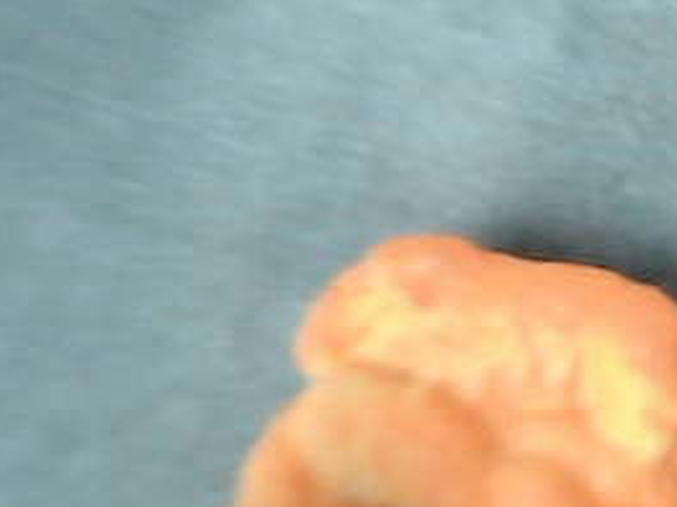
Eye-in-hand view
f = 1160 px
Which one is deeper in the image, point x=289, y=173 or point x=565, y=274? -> point x=289, y=173
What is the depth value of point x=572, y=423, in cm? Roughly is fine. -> around 14cm
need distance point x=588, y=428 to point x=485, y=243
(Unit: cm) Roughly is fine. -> around 5cm
